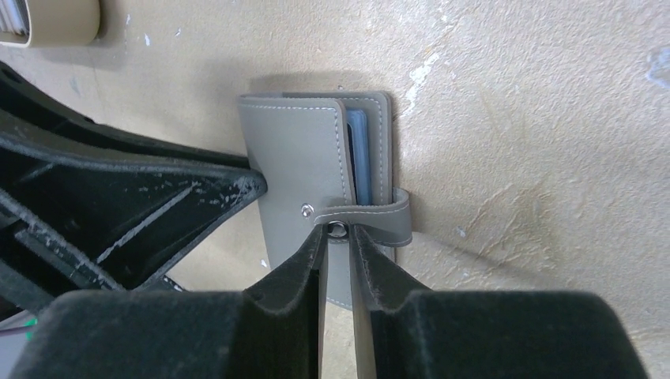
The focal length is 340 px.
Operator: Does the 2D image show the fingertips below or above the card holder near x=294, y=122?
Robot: The fingertips appear below the card holder near x=294, y=122 in the 2D image.
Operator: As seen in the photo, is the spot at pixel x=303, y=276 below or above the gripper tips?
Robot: In the photo, the spot at pixel x=303, y=276 is below the gripper tips.
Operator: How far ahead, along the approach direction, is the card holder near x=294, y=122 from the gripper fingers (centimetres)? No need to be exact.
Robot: Looks like 4 cm.
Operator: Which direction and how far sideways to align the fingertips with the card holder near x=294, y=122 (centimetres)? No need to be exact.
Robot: 2 cm left or so.
